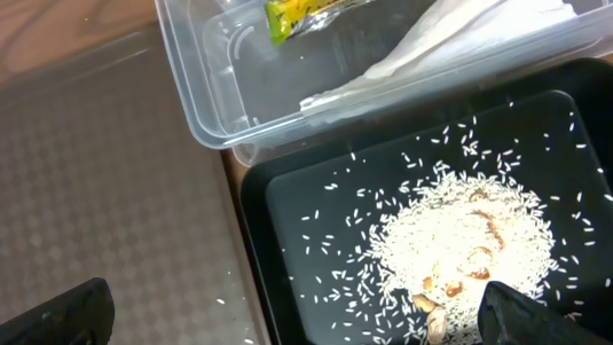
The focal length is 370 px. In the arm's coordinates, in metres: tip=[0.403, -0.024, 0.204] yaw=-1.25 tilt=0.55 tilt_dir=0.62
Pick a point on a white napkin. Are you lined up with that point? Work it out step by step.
White napkin: at (498, 6)
Going straight down, the gripper lands at: (338, 244)
Offset right in the picture ≈ 0.121 m
Offset up in the picture ≈ 0.179 m
Picture right, in the arm's axes = (cos(yaw), sin(yaw)) = (cos(-1.25), sin(-1.25)) = (0.315, -0.949)
Picture up, in the arm's axes = (-sin(yaw), cos(yaw)) = (0.949, 0.315)
Move = offset right × picture right + offset up × picture up = 0.121 × (0.315, -0.949) + 0.179 × (0.949, 0.315) = (0.208, -0.058) m
Goal = tip + move = (0.403, -0.024) + (0.208, -0.058) = (0.611, -0.082) m
Distance to move = √(0.208² + (-0.058)²) = 0.216 m
Lined up (within 0.02 m)? 0.216 ≥ 0.02, so no
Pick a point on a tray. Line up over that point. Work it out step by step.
Tray: at (521, 115)
Going straight down, the gripper lands at: (338, 244)
Offset right in the picture ≈ 0.140 m
Offset up in the picture ≈ 0.100 m
Picture right, in the arm's axes = (cos(yaw), sin(yaw)) = (cos(-1.25), sin(-1.25)) = (0.315, -0.949)
Picture up, in the arm's axes = (-sin(yaw), cos(yaw)) = (0.949, 0.315)
Move = offset right × picture right + offset up × picture up = 0.140 × (0.315, -0.949) + 0.100 × (0.949, 0.315) = (0.139, -0.101) m
Goal = tip + move = (0.403, -0.024) + (0.139, -0.101) = (0.542, -0.125) m
Distance to move = √(0.139² + (-0.101)²) = 0.172 m
Lined up before the move (within 0.02 m)? 0.172 ≥ 0.02, so no
